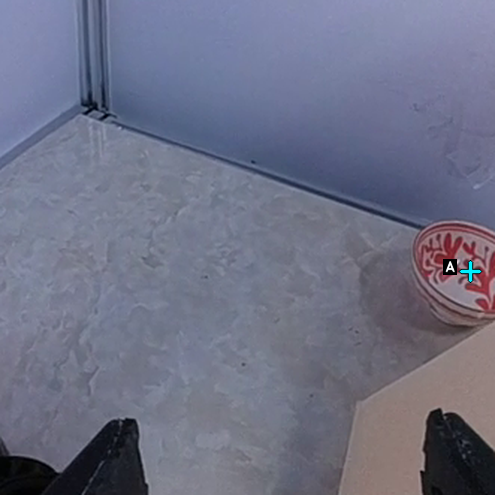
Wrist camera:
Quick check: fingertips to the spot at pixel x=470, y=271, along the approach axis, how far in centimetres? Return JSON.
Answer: {"answer_cm": 34.0}
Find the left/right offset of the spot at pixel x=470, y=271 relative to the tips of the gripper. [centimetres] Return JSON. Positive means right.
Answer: {"right_cm": 19.1}
